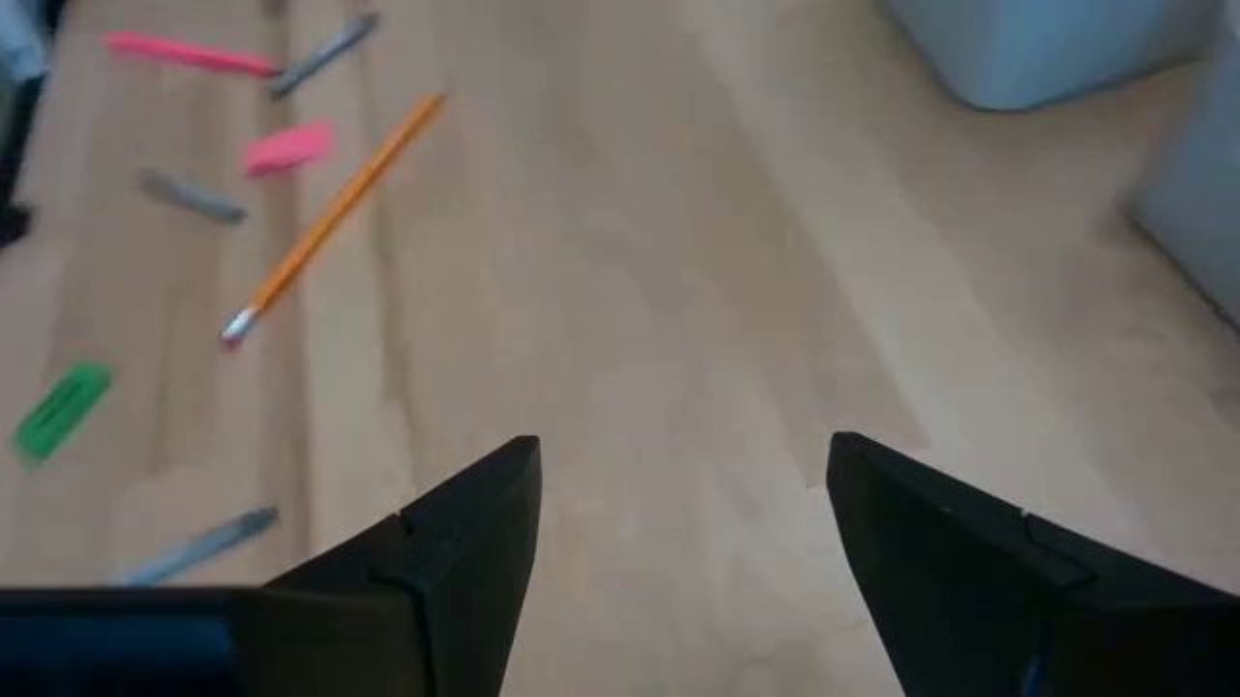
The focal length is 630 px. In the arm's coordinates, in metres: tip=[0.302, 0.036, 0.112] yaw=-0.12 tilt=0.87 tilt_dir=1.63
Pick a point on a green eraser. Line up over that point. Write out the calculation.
Green eraser: at (49, 424)
Going straight down, the gripper lands at: (724, 573)
Offset right in the image ~ -0.303 m
Offset up in the image ~ 0.069 m
Image right, in the arm's axes = (cos(yaw), sin(yaw)) = (cos(-0.12), sin(-0.12)) = (0.993, -0.120)
Image up, in the arm's axes = (-sin(yaw), cos(yaw)) = (0.120, 0.993)
Move = offset right * image right + offset up * image up = -0.303 * (0.993, -0.120) + 0.069 * (0.120, 0.993) = (-0.293, 0.105) m
New position = tip + move = (0.302, 0.036) + (-0.293, 0.105) = (0.009, 0.141) m
Length of the move = sqrt((-0.293)**2 + 0.105**2) = 0.311 m
Lined up before the move (within 0.02 m)? 0.311 >= 0.02, so no
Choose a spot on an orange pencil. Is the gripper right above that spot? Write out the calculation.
Orange pencil: at (303, 250)
Going straight down, the gripper lands at: (724, 573)
Offset right in the image ~ -0.199 m
Offset up in the image ~ 0.158 m
Image right, in the arm's axes = (cos(yaw), sin(yaw)) = (cos(-0.12), sin(-0.12)) = (0.993, -0.120)
Image up, in the arm's axes = (-sin(yaw), cos(yaw)) = (0.120, 0.993)
Move = offset right * image right + offset up * image up = -0.199 * (0.993, -0.120) + 0.158 * (0.120, 0.993) = (-0.179, 0.181) m
New position = tip + move = (0.302, 0.036) + (-0.179, 0.181) = (0.123, 0.217) m
Length of the move = sqrt((-0.179)**2 + 0.181**2) = 0.255 m
Lined up (within 0.02 m)? 0.255 >= 0.02, so no
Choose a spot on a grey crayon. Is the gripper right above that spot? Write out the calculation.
Grey crayon: at (351, 35)
Going straight down, the gripper lands at: (724, 573)
Offset right in the image ~ -0.213 m
Offset up in the image ~ 0.332 m
Image right, in the arm's axes = (cos(yaw), sin(yaw)) = (cos(-0.12), sin(-0.12)) = (0.993, -0.120)
Image up, in the arm's axes = (-sin(yaw), cos(yaw)) = (0.120, 0.993)
Move = offset right * image right + offset up * image up = -0.213 * (0.993, -0.120) + 0.332 * (0.120, 0.993) = (-0.172, 0.355) m
New position = tip + move = (0.302, 0.036) + (-0.172, 0.355) = (0.130, 0.391) m
Length of the move = sqrt((-0.172)**2 + 0.355**2) = 0.394 m
Lined up (within 0.02 m)? 0.394 >= 0.02, so no
